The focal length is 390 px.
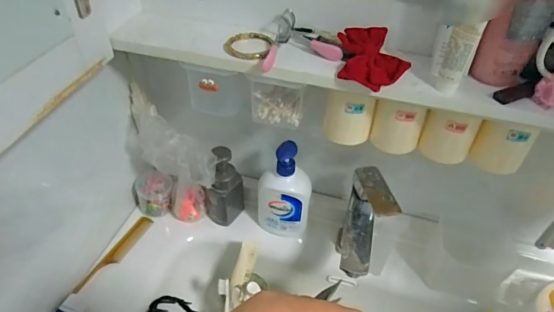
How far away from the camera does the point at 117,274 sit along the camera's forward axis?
628 millimetres

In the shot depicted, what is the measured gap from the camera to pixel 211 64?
48.5 centimetres

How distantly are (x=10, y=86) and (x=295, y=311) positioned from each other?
342 mm

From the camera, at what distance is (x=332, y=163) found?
27.44 inches

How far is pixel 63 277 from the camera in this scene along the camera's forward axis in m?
0.58

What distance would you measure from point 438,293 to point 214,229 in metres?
0.41

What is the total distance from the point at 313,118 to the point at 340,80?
0.23m

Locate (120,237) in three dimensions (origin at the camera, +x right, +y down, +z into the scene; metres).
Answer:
(-0.282, 0.148, 0.701)

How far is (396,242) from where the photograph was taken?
0.69 meters

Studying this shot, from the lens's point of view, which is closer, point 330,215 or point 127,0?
point 127,0

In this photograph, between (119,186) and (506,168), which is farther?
(119,186)

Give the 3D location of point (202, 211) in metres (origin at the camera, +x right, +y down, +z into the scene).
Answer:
(-0.139, 0.104, 0.724)

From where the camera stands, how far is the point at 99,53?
478 millimetres

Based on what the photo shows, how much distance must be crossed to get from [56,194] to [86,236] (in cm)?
10.9

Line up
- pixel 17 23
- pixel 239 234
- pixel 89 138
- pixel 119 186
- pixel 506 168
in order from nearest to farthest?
pixel 17 23, pixel 506 168, pixel 89 138, pixel 119 186, pixel 239 234

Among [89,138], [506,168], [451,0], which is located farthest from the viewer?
[89,138]

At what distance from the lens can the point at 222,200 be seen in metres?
0.67

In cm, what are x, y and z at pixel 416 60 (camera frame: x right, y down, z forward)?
(17.6, -12.1, 49.2)

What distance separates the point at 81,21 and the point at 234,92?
26.6cm

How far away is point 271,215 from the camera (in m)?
0.68

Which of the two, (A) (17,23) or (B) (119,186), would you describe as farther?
(B) (119,186)

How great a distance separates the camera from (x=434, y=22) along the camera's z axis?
467mm

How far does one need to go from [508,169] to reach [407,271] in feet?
0.83
